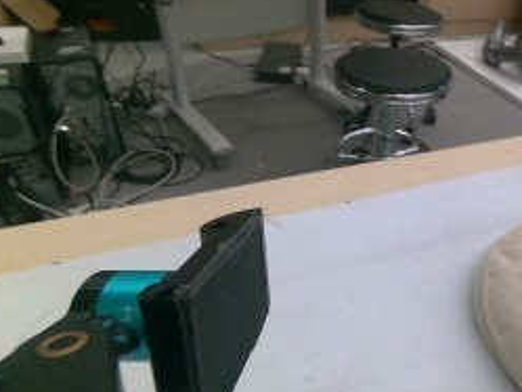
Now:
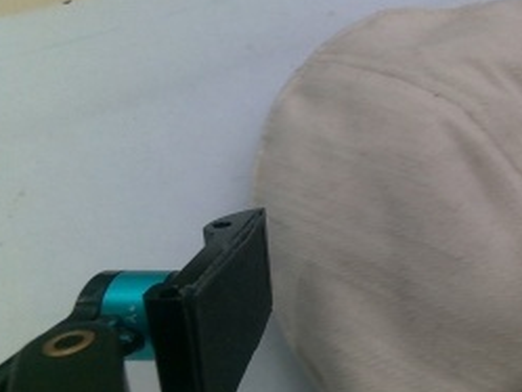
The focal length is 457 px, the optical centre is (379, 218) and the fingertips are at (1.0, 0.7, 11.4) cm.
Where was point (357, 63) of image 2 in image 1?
out of view
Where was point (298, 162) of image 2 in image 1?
[512, 284]
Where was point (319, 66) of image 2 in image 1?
[510, 242]
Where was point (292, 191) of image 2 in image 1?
[512, 296]
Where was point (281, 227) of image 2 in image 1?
[508, 311]
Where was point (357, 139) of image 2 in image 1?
out of view
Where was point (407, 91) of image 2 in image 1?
out of view
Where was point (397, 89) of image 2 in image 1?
out of view
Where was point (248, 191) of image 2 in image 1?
[473, 299]
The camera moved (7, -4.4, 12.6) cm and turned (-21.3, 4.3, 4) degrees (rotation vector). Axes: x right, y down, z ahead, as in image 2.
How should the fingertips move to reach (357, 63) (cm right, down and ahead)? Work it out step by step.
Match in image 1: out of view, so can't triangulate
Estimated depth ≈ 12.6 cm
Right of the camera = (x − centre x) × depth / focal length = (357 − 379) × 12.6 / 457 = -0.6 cm
Down from the camera = (y − centre y) × depth / focal length = (63 − 218) × 12.6 / 457 = -4.3 cm
Offset = (right, down, depth) − fingertips = (-0.6, -4.3, 12.6) − (1.0, 0.7, 11.4) = (-1.6, -5.0, 1.2) cm
Between the fingers? no
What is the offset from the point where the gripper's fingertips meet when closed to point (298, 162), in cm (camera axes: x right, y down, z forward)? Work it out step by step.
Match in image 1: (512, 284)
Lens distortion: small
Without the rotation = (512, 284) rotated by (21.3, -4.3, -4) degrees = (476, 104)
Disparity in x = 476 − 298 = 178 px
Pixels from centre = 476 − 379 = 97 px
Depth = (focal length × move right − pixels from centre × move ahead) / disparity = (457 × 7 − 97 × 12.6) / 178 = (3199 − 1222.2) / 178 = 1976.8 / 178 = 11.1 cm
Right of the camera = (x − centre x) × depth / focal length = (298 − 379) × 11.1 / 457 = -2.0 cm
Down from the camera = (y − centre y) × depth / focal length = (162 − 218) × 11.1 / 457 = -1.4 cm
Offset = (right, down, depth) − fingertips = (-2.0, -1.4, 11.1) − (1.0, 0.7, 11.4) = (-3.0, -2.1, -0.3) cm
Between the fingers? no
